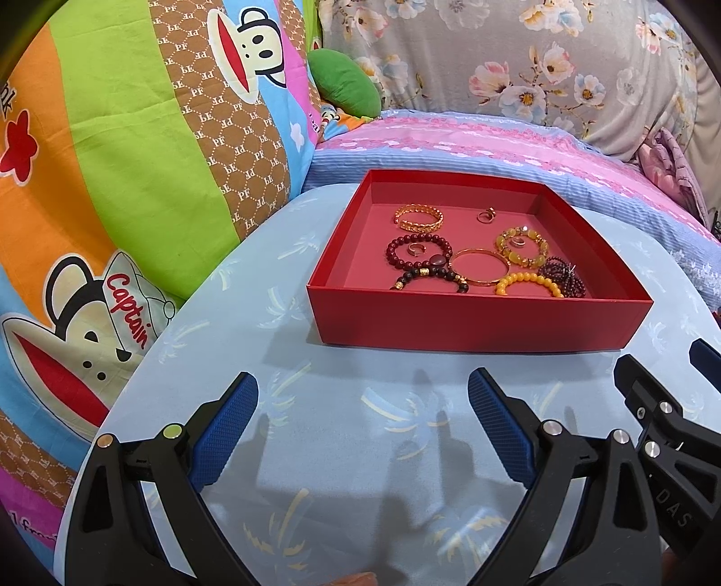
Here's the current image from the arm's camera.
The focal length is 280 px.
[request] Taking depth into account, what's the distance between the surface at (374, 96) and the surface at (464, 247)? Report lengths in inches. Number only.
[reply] 34.2
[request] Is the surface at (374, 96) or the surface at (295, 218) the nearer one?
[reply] surface at (295, 218)
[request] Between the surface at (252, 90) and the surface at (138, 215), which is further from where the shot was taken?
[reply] surface at (252, 90)
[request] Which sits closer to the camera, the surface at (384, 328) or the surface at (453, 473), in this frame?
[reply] surface at (453, 473)
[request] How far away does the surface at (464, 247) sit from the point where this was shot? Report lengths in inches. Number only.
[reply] 10.4
